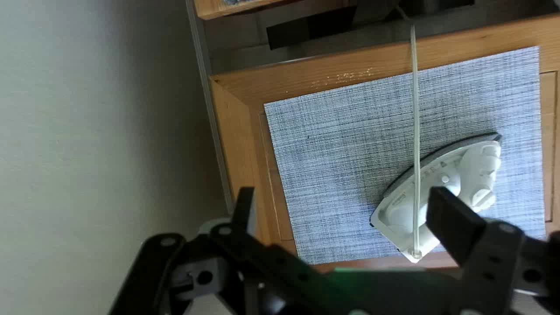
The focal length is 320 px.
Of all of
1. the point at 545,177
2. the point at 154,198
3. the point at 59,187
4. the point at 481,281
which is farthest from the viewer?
the point at 154,198

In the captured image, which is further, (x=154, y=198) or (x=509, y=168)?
(x=154, y=198)

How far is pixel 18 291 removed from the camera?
0.422 metres

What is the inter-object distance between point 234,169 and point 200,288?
1.746 ft

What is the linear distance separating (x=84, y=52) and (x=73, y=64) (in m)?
0.039

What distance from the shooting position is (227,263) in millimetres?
106

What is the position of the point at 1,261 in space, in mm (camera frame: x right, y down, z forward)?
(-354, 129, 407)

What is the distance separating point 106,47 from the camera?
624 millimetres

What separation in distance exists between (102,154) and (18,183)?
0.500 feet

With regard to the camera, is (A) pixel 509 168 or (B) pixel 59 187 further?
(A) pixel 509 168

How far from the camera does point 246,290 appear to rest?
96mm

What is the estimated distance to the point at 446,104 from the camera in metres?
0.532

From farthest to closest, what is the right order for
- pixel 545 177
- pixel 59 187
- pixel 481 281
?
pixel 545 177, pixel 59 187, pixel 481 281

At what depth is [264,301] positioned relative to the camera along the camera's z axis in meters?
0.100

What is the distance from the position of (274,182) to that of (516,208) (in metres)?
0.426

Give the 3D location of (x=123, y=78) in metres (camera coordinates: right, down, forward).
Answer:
(-0.325, -0.166, 0.659)

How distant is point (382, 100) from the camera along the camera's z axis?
550 mm

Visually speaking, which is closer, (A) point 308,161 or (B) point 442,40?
(B) point 442,40

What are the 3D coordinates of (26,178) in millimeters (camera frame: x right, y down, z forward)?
(-356, 27, 448)

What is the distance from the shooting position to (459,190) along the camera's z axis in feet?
1.663

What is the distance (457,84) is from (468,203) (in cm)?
19.2

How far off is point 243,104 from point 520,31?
1.501 feet

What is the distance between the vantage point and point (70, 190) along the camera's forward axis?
0.510m
